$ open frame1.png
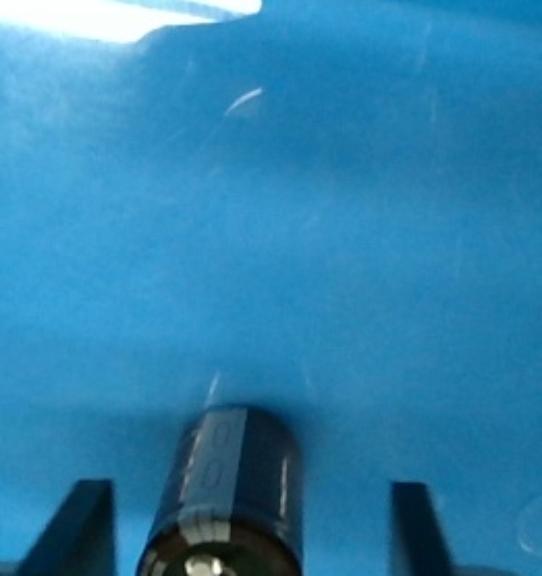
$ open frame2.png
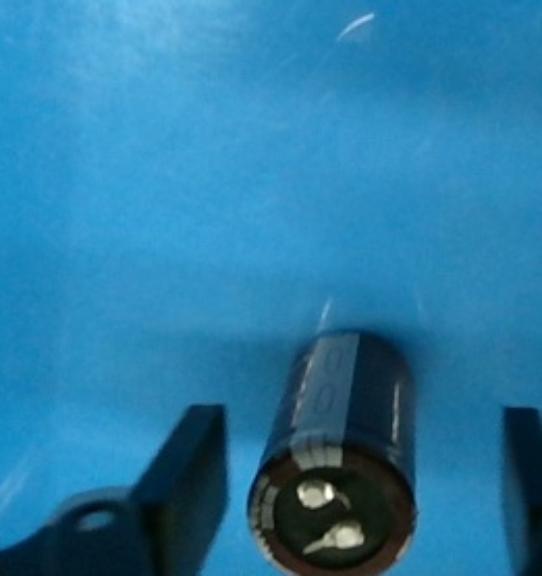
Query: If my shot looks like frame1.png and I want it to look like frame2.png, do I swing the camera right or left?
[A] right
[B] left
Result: [B] left
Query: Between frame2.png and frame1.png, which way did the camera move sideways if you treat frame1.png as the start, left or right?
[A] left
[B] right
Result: [A] left
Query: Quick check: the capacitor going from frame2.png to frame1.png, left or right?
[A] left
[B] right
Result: [A] left
